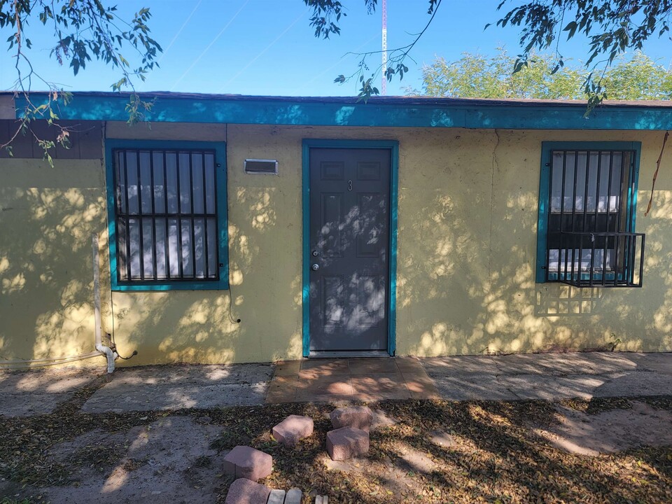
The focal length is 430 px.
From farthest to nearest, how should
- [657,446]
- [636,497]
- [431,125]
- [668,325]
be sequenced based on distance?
[668,325]
[431,125]
[657,446]
[636,497]

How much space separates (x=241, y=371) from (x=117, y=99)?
113 inches

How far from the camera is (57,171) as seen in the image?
14.3ft

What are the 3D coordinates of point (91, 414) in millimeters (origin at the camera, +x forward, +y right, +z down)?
(3512, -2014, 1340)

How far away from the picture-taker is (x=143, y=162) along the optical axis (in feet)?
14.7

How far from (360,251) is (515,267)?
1758 millimetres

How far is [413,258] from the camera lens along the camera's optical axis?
4707 millimetres

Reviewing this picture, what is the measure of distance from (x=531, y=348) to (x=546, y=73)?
15.0 meters

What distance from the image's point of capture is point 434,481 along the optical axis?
2.62 metres

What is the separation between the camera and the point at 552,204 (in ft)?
15.8

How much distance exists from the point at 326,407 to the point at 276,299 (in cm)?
146

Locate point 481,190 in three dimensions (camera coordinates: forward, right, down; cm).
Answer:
(470, 161, -68)

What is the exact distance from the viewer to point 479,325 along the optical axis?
190 inches

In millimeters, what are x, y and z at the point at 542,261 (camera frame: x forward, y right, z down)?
(4785, 2320, 106)

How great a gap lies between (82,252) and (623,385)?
5.47 metres

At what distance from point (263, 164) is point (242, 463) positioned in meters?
2.92

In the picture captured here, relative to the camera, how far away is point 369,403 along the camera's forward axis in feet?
11.9

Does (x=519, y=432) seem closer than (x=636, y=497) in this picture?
No

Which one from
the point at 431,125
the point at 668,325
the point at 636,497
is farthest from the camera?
the point at 668,325

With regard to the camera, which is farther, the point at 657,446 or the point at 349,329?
the point at 349,329

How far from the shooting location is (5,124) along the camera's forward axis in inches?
169

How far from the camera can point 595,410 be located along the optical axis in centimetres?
352

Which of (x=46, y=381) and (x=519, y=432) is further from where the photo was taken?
(x=46, y=381)
